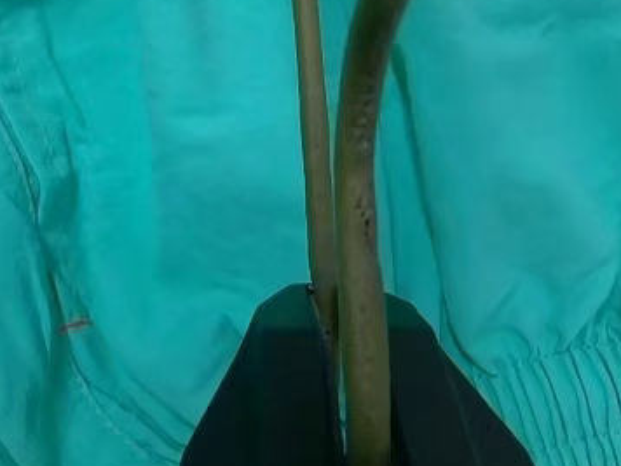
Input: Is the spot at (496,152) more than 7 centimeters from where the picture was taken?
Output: yes
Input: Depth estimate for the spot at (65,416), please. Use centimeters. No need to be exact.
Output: 12
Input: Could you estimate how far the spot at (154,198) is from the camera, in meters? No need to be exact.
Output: 0.12
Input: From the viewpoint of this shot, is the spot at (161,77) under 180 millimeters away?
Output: yes
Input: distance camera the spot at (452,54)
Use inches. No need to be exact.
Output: 5
